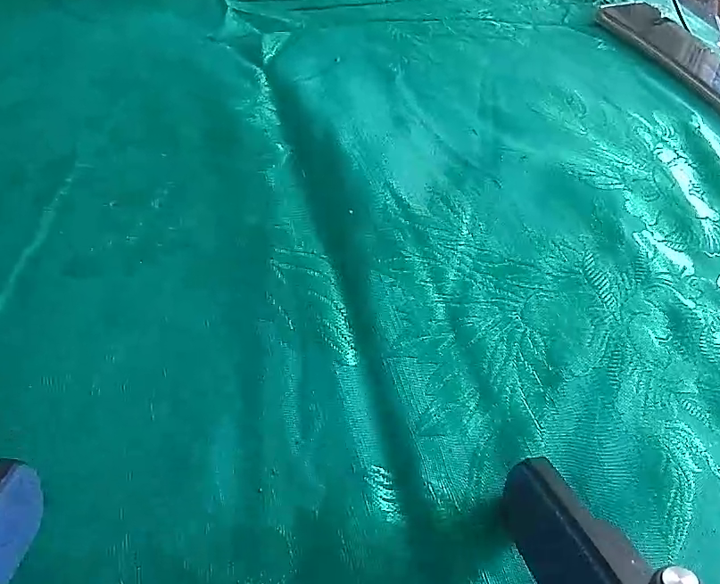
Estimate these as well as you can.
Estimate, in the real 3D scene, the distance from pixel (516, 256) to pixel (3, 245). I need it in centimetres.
15 centimetres
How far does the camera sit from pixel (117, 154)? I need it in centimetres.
17 centimetres
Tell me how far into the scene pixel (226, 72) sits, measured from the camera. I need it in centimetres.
20 centimetres
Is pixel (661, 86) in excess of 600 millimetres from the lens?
no
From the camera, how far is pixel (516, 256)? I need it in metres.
0.16 metres
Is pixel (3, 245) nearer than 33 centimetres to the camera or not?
yes
